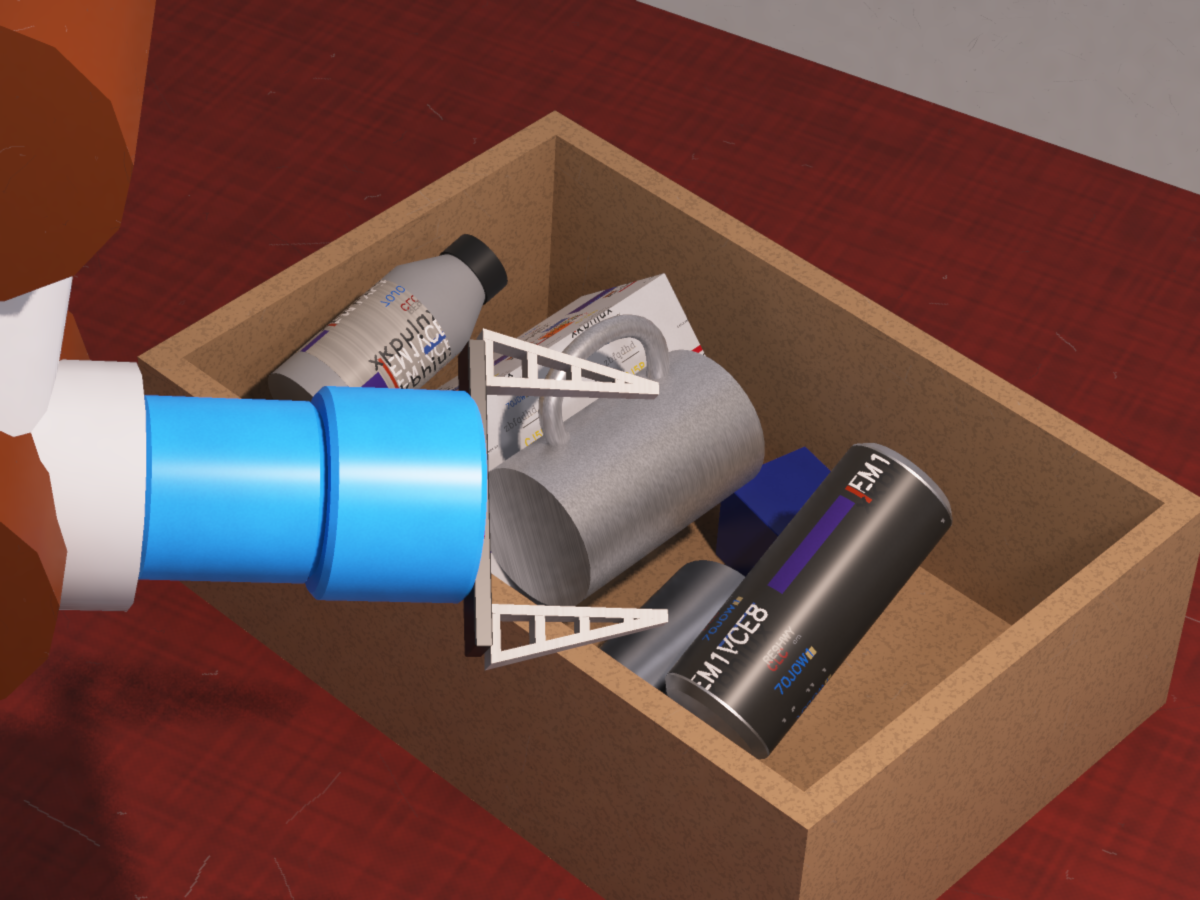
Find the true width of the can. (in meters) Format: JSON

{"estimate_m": 0.05}

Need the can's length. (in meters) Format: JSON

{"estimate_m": 0.14}

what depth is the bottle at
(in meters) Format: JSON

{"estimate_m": 1.48}

